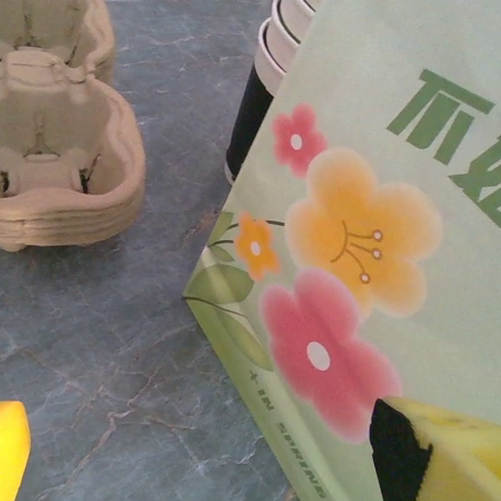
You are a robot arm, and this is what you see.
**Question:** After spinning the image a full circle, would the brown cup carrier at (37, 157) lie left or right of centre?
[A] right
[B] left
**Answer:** B

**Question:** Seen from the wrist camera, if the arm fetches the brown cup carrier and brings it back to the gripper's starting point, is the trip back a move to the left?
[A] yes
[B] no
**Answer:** B

